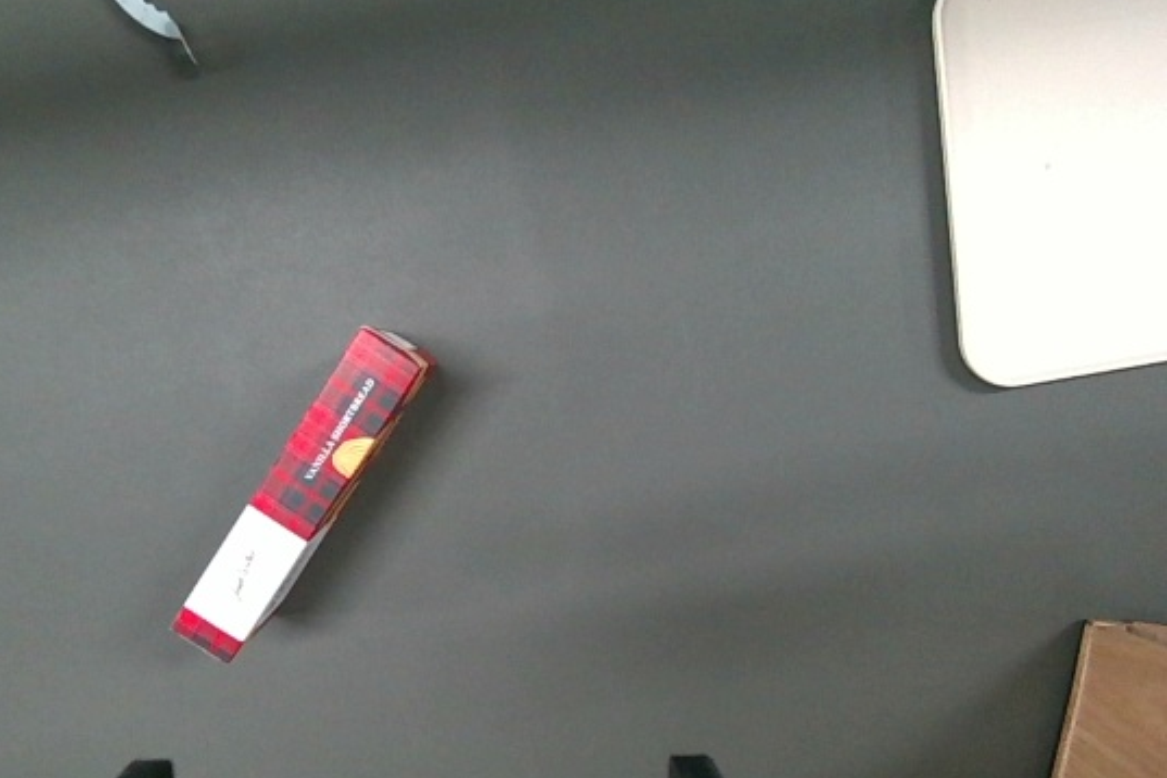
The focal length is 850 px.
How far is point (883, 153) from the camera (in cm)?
51.1
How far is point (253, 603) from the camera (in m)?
0.47
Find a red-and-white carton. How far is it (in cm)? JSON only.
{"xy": [305, 494], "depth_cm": 45.9}
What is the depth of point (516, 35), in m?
0.50
